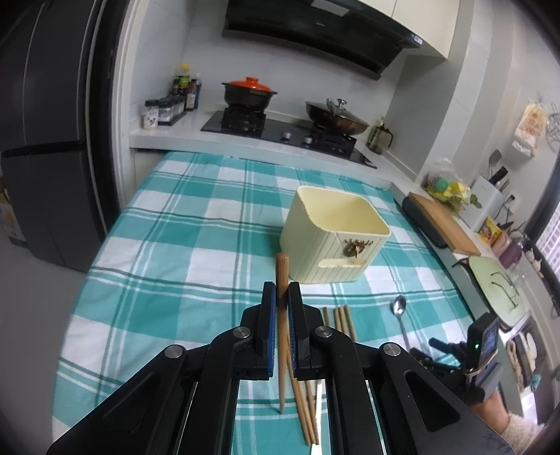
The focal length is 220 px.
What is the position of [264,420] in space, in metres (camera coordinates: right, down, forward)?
(-0.019, 0.231, 0.189)

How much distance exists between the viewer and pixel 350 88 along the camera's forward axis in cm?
106.9

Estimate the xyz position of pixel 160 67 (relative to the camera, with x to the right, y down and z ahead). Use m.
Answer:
(-0.491, -0.668, 0.633)

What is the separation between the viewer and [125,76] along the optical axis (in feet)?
1.372

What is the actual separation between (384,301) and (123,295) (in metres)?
0.467

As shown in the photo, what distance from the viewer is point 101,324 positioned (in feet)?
0.694

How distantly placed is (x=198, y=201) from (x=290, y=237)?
243mm

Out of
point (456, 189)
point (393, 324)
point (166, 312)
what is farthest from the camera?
point (456, 189)

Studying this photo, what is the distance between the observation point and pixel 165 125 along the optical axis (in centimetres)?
70.1

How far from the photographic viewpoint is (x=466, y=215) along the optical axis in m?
0.783

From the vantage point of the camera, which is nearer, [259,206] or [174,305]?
[174,305]

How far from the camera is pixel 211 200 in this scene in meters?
0.500

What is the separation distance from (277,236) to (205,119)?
706 mm

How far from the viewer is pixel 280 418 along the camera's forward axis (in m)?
0.195

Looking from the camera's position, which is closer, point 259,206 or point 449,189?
point 259,206

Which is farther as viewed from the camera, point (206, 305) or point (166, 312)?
point (206, 305)

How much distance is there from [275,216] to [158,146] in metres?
0.485

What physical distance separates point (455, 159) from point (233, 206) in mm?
1129

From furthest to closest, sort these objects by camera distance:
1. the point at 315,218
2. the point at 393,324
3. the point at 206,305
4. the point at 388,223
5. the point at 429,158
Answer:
the point at 429,158
the point at 388,223
the point at 315,218
the point at 393,324
the point at 206,305

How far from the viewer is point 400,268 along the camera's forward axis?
0.482 metres

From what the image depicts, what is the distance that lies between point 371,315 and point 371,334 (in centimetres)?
4.0

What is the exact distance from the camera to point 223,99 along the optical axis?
1055 millimetres

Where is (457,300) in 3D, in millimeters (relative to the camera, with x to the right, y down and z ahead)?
(493, 200, 438)
